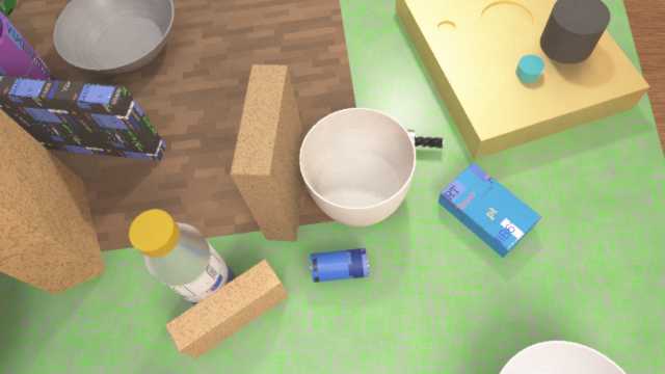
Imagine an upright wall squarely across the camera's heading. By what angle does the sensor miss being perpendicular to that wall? 27 degrees
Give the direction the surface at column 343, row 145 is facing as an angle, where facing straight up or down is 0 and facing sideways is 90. 75 degrees
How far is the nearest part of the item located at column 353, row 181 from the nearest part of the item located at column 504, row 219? 3 centimetres
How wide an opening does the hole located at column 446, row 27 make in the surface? 2 centimetres
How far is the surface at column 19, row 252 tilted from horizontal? 90 degrees
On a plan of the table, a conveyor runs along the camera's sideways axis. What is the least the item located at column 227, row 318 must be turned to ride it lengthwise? 34 degrees
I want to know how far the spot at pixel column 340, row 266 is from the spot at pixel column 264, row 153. 13 centimetres
